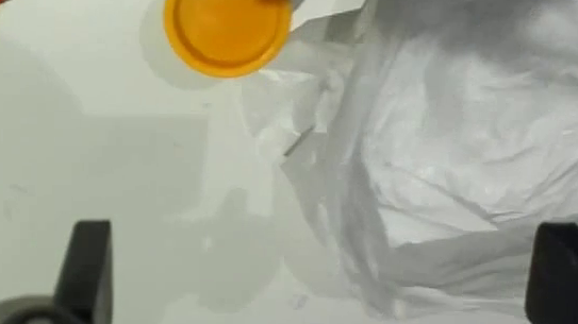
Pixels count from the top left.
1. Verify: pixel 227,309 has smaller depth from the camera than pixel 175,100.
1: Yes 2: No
2: No
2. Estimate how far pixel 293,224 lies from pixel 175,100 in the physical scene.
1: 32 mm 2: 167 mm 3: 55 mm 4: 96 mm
4: 96 mm
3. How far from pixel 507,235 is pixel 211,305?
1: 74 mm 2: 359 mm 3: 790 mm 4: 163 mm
4: 163 mm
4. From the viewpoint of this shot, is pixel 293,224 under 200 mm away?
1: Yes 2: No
2: No
